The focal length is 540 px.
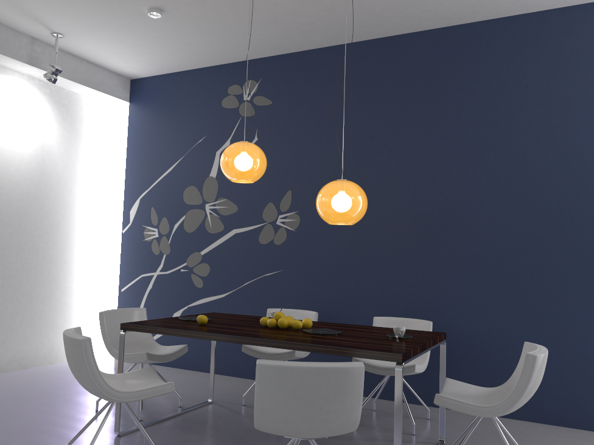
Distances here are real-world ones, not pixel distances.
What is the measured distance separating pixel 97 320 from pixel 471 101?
5042mm

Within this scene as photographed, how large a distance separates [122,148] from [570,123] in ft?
17.3

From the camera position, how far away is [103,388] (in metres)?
3.03

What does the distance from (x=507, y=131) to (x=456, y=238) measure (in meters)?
1.03

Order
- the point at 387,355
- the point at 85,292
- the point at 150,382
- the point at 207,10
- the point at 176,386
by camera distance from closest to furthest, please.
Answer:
the point at 387,355 → the point at 150,382 → the point at 207,10 → the point at 176,386 → the point at 85,292

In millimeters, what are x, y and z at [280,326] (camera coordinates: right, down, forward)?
(-117, 729, 3776)

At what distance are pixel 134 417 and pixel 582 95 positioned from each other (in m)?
4.21

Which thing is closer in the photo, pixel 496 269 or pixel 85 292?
pixel 496 269

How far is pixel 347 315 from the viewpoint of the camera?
527cm

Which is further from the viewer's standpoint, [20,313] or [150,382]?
[20,313]

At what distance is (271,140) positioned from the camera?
582 centimetres

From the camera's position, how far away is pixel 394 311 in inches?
199

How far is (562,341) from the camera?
4.42 meters

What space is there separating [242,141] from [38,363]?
12.5ft

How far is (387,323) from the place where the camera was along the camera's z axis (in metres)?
4.68

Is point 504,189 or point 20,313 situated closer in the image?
point 504,189

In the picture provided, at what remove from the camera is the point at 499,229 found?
185 inches

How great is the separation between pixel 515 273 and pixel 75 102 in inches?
206

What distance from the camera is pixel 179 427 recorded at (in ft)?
13.2

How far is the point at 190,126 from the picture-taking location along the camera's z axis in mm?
6342

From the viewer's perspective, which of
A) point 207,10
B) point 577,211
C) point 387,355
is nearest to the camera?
point 387,355

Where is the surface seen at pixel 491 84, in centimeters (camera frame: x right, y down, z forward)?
(174, -123, 483)

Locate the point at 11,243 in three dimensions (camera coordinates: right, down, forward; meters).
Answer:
(-3.03, 0.22, 5.70)
